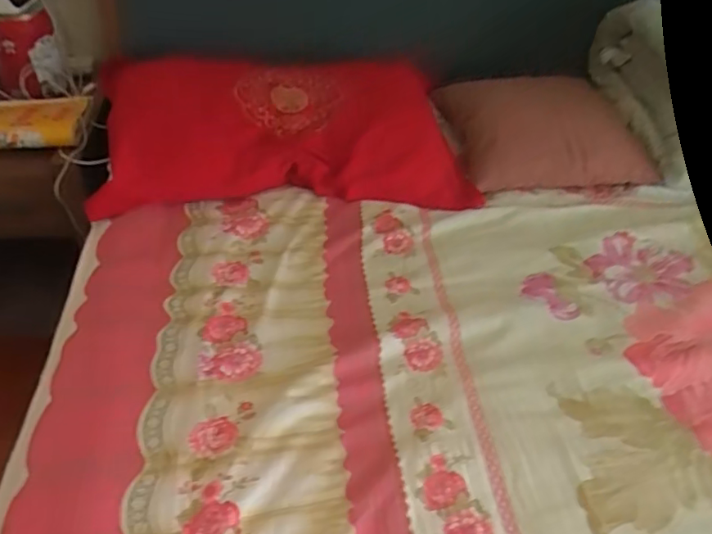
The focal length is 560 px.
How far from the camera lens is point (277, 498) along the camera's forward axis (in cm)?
64.6

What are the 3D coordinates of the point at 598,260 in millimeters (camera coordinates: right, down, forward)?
(432, -12, 1004)

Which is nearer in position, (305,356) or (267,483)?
(267,483)

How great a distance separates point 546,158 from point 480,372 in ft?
1.798

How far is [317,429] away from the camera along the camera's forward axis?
71.8cm

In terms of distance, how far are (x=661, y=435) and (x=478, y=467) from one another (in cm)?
26.2

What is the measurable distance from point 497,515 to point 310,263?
18.66 inches

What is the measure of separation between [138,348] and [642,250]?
2.893 ft

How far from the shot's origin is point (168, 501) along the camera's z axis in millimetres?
636

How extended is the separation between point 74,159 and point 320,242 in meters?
0.495

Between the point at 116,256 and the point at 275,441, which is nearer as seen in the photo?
the point at 275,441

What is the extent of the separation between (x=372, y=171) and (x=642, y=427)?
622mm

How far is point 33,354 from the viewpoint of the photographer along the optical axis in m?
1.191

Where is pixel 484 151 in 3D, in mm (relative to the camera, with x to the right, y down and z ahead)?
(263, -237, 1157)

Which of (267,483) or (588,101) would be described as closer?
(267,483)

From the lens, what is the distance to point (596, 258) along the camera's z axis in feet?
3.293

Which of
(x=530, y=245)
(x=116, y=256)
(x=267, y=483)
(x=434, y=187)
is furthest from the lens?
(x=434, y=187)

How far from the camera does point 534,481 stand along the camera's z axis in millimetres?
694

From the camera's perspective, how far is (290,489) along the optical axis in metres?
0.656

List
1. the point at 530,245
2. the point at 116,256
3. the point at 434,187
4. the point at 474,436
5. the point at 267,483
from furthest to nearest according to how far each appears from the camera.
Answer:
the point at 434,187 > the point at 530,245 > the point at 116,256 > the point at 474,436 > the point at 267,483

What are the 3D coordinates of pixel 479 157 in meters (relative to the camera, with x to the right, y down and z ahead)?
(0.252, -0.224, 1.155)

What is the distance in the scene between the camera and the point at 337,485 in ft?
2.190

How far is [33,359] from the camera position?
3.892ft
